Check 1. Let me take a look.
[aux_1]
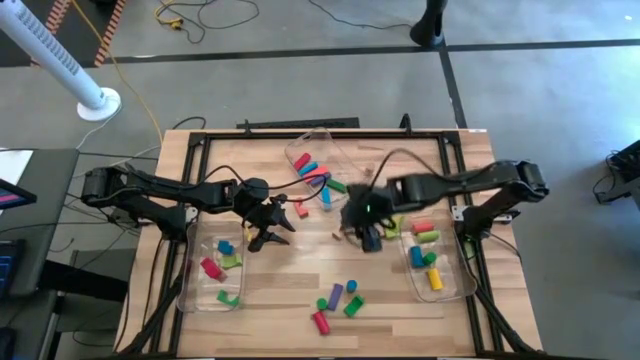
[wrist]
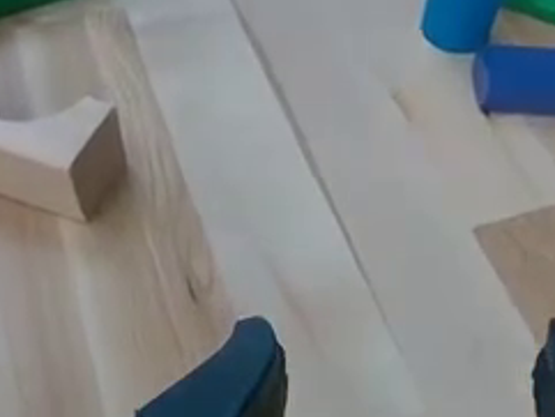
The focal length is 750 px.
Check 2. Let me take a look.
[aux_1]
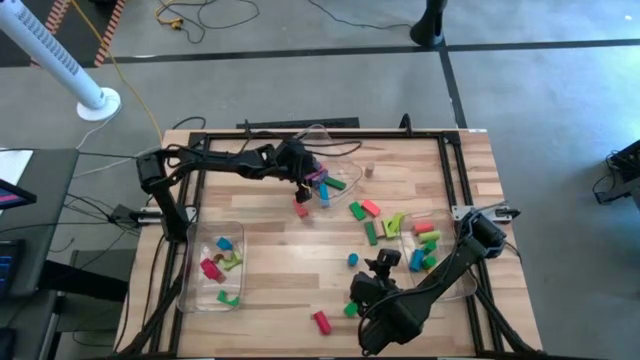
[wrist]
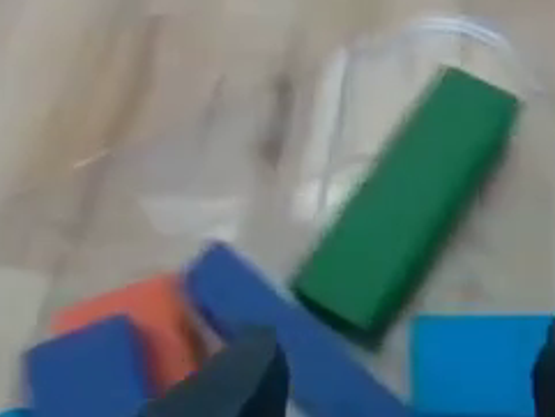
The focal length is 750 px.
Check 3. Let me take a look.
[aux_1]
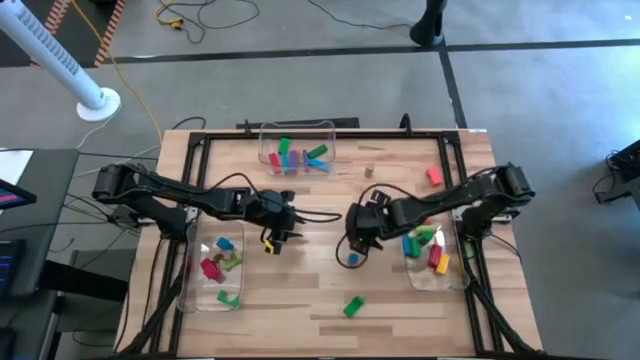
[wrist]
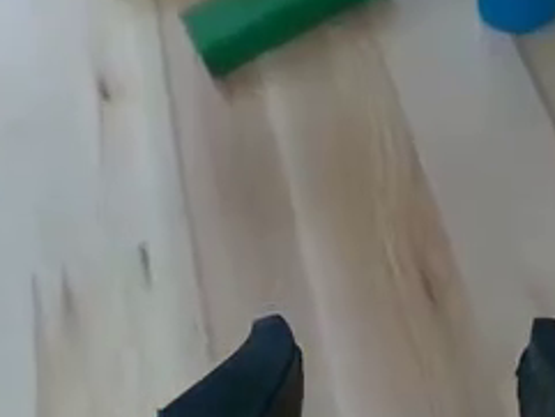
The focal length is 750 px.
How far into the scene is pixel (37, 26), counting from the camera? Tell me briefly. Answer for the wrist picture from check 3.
Pixel (37, 26) appears at a camera distance of 30.8 cm.
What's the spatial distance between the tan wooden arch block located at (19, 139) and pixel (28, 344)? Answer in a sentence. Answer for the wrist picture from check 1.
The tan wooden arch block located at (19, 139) and pixel (28, 344) sit about 6.2 cm from each other.
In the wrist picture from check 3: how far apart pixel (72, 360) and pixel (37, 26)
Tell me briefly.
Straight-line distance, pixel (72, 360) to pixel (37, 26): 14.6 cm.
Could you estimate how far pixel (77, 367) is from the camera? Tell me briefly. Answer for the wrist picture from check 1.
Pixel (77, 367) sits 22.1 cm from the camera.
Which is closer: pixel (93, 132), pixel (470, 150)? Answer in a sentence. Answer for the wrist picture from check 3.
For pixel (93, 132) versus pixel (470, 150), closer to the camera is pixel (470, 150).
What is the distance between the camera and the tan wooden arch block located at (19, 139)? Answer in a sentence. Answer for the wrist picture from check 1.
The range from the camera to the tan wooden arch block located at (19, 139) is 23.4 cm.
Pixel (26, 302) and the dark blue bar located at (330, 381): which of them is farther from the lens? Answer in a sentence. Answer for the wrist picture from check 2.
Checking pixel (26, 302) against the dark blue bar located at (330, 381), the farther from the camera turns out to be pixel (26, 302).
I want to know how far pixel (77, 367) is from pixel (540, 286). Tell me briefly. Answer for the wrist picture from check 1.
As the crow flies, pixel (77, 367) to pixel (540, 286) is 14.9 cm.
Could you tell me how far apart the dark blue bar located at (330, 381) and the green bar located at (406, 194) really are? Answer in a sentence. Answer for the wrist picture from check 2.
The straight-line distance between the dark blue bar located at (330, 381) and the green bar located at (406, 194) is 5.1 cm.
